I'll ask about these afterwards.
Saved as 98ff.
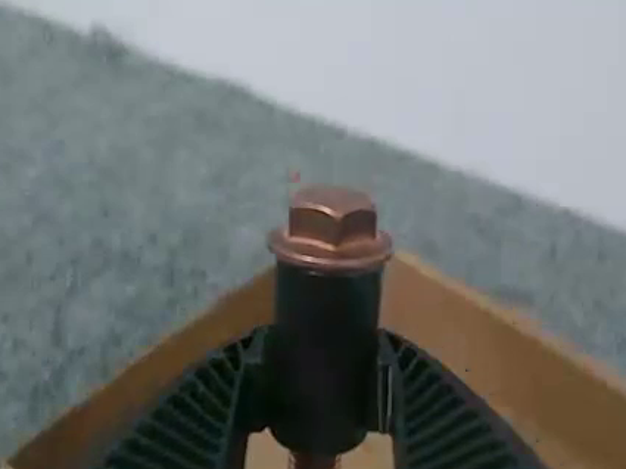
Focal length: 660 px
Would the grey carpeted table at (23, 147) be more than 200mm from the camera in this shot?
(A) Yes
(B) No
(A)
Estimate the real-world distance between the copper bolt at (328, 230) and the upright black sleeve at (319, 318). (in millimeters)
15mm
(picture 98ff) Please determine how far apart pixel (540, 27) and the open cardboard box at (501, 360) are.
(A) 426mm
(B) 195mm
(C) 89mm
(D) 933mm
(B)
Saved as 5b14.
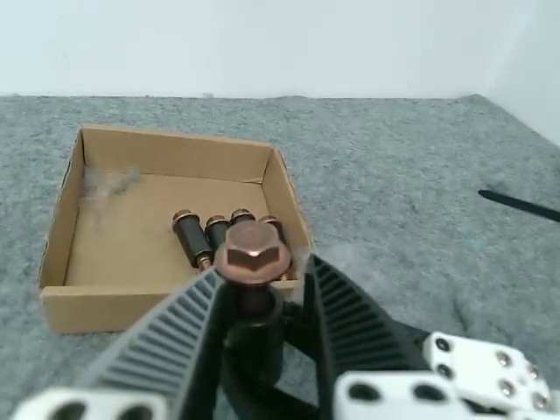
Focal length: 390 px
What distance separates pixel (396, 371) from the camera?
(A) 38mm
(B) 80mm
(B)
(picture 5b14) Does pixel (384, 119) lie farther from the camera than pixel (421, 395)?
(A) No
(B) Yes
(B)
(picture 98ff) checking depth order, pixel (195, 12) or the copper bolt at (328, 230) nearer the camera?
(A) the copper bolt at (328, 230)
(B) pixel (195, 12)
(A)
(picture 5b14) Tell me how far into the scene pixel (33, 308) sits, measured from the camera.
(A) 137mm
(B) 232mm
(B)
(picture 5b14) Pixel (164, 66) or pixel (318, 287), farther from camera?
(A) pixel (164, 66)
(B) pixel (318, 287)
(A)
